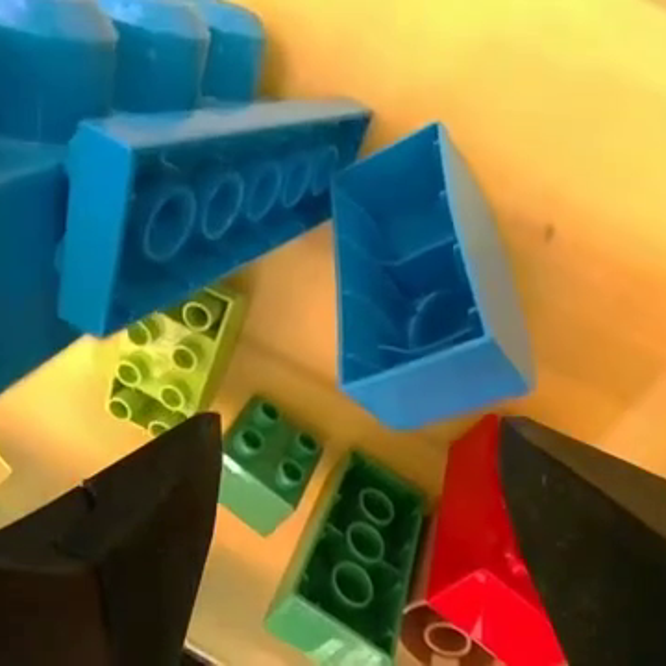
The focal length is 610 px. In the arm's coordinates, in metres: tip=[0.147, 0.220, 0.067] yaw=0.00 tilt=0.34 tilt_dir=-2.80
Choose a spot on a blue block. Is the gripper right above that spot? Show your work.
Blue block: pixel (443, 276)
Where the gripper would land: (379, 401)
Offset right in the picture ≈ 0.007 m
Offset up in the picture ≈ 0.015 m
Picture right, in the arm's axes = (cos(yaw), sin(yaw)) = (cos(0.00), sin(0.00)) = (1.000, 0.000)
Picture up, in the arm's axes = (-sin(yaw), cos(yaw)) = (0.000, 1.000)
Move = offset right · picture right + offset up · picture up = 0.007 · (1.000, 0.000) + 0.015 · (0.000, 1.000) = (0.007, 0.015) m
Target = tip + move = (0.147, 0.220) + (0.007, 0.015) = (0.154, 0.235) m
Length of the move = √(0.007² + 0.015²) = 0.017 m
Lined up (within 0.02 m)? 0.017 < 0.02, so yes
